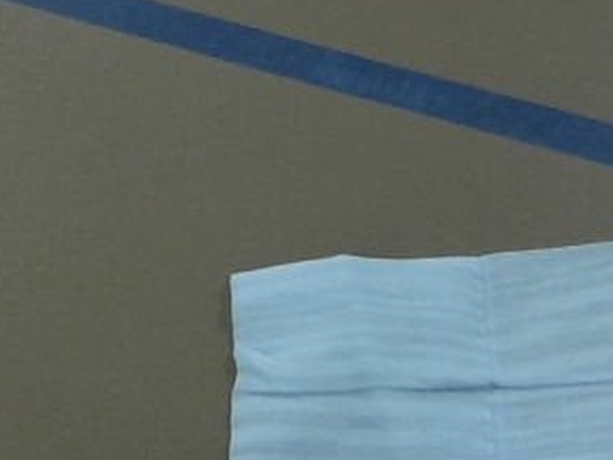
Between the spot at [155, 312] and the cuff at pixel [561, 321], the distance is 3.1 inches.
The distance from the camera to the cuff at pixel [561, 321] is 7.7 inches.
The camera depth at the spot at [15, 352] is 7.4 inches.
The estimated depth of the spot at [79, 391] from the camera is 7.3 inches.
The spot at [351, 104] sits 8.4 inches from the camera.
Between the spot at [191, 272] and the spot at [351, 104], the distance is 2.0 inches.
